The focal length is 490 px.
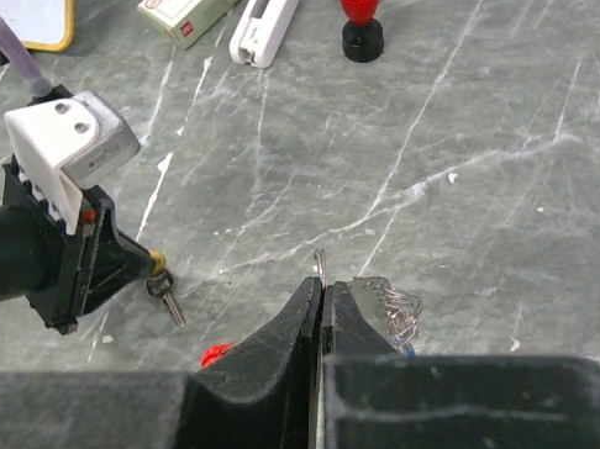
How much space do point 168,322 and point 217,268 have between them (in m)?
0.058

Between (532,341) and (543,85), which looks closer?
(532,341)

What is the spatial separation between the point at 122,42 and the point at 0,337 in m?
0.317

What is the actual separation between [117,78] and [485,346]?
43.9 centimetres

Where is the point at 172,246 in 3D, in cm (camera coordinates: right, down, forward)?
(-10.9, 1.9, 42.9)

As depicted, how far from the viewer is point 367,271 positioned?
388 mm

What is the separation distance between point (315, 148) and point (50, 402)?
0.418m

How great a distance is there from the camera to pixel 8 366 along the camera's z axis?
0.411 m

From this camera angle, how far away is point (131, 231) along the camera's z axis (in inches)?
17.40

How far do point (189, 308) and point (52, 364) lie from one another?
0.117m

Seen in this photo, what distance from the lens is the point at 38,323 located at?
42.2 cm

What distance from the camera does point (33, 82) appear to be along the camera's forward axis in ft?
0.893

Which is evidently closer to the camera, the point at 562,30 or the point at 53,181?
the point at 53,181

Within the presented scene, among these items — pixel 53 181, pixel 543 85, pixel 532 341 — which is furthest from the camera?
pixel 543 85

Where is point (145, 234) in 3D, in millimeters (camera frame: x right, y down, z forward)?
(-135, 9, 439)

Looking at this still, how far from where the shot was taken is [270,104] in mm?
472

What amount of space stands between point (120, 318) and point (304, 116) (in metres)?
0.239

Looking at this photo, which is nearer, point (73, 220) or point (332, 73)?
point (73, 220)

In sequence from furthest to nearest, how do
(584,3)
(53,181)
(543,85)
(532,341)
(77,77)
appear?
(77,77)
(584,3)
(543,85)
(532,341)
(53,181)

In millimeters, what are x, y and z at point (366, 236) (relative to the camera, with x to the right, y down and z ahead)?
(55, 10, 401)

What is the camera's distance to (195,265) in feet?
1.371

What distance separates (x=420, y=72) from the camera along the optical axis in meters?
0.458

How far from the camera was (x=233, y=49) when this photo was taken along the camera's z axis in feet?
1.559
